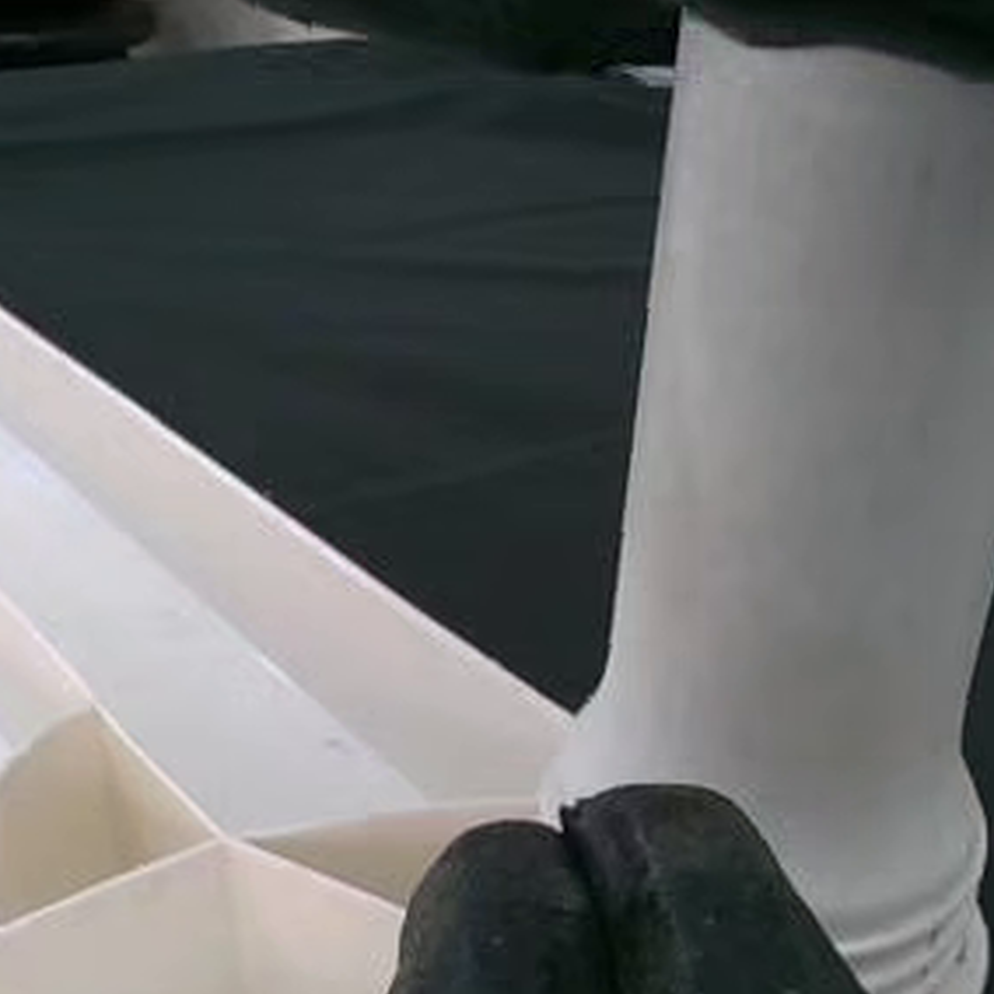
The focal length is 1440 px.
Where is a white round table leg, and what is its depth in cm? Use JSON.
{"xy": [873, 211], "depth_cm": 10.5}
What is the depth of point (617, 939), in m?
0.08
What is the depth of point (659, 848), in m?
0.08
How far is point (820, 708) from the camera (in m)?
0.13
